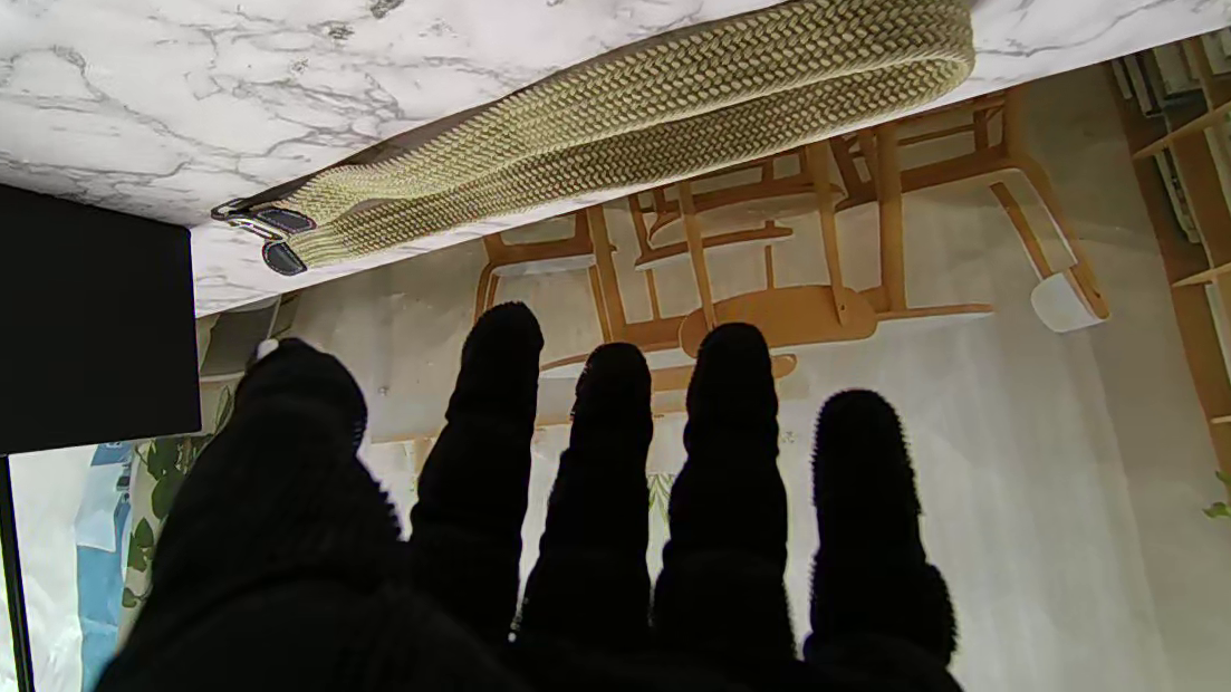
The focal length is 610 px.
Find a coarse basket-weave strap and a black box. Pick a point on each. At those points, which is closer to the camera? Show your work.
Coarse basket-weave strap: at (749, 85), depth ≈ 25.9 cm
Black box: at (30, 286), depth ≈ 34.6 cm
Compare the depths: 25.9 < 34.6
Closer to the camera: coarse basket-weave strap
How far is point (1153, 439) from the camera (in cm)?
47.7
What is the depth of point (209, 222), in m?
0.426
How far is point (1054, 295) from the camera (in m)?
0.516
